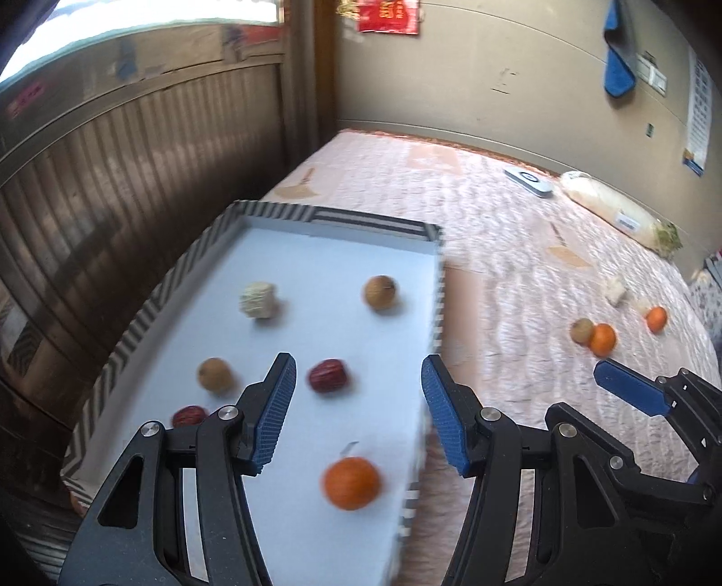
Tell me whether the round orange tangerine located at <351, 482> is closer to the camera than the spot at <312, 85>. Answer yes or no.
yes
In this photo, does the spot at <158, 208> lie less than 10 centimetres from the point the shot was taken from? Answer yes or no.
no
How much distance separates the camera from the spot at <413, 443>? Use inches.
~6.0 inches
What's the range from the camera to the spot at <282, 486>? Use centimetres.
~13.3 centimetres
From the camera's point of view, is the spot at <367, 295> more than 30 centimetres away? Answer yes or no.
no
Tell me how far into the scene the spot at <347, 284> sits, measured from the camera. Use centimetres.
~24.1 centimetres
